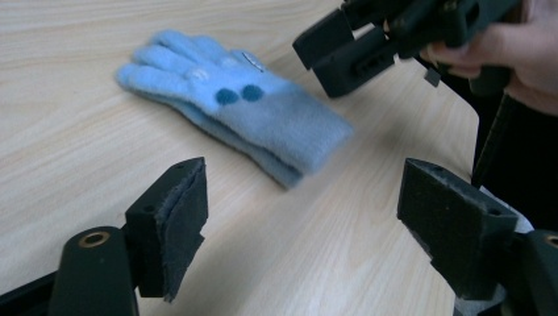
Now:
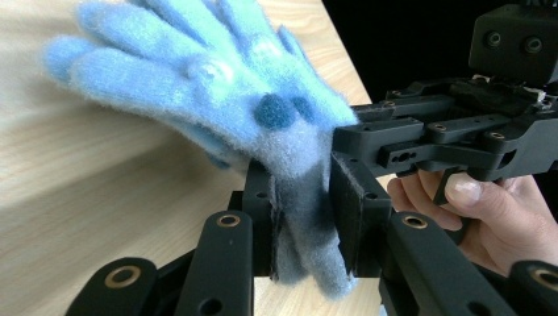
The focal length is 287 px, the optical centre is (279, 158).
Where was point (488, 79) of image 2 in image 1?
out of view
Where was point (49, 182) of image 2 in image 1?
[128, 138]
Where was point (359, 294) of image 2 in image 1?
hidden
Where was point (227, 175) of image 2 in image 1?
hidden
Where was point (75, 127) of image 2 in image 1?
[137, 106]
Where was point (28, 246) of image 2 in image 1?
[123, 173]
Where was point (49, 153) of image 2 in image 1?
[125, 122]
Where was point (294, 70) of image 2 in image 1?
moved
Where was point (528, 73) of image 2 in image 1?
out of view
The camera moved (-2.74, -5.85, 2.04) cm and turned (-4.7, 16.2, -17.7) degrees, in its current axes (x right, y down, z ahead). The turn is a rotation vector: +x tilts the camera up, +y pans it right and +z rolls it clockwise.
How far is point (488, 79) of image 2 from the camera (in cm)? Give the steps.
Same point in image 1: out of view, so can't triangulate
Depth ≈ 16.9 cm
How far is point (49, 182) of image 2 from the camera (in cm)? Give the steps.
Same point in image 1: (128, 138)
Lens distortion: small
Without the rotation = (128, 138) rotated by (4.7, -16.2, 17.7) degrees = (22, 36)
Shift in y = 36 - 182 = -146 px
Pixels from centre = 36 - 158 = -122 px
Depth = (focal length · move down - pixels from centre · move ahead) / shift = (287 · (-5.85) - (-122) · 2.04) / (-146) = (-1678.95 - (-248.88)) / (-146) = -1430.07 / (-146) = 9.8 cm
